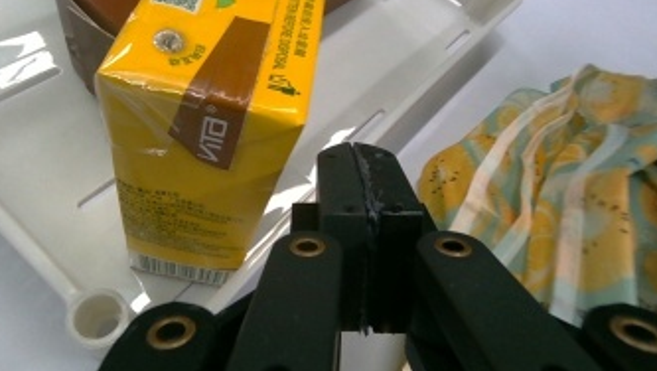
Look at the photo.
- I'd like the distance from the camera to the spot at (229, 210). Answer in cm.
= 11
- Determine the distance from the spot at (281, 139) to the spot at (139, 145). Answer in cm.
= 3
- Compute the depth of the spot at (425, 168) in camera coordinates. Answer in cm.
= 22
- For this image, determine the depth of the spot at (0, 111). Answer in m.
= 0.17
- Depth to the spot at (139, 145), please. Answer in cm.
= 9
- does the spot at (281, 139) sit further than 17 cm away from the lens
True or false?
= false
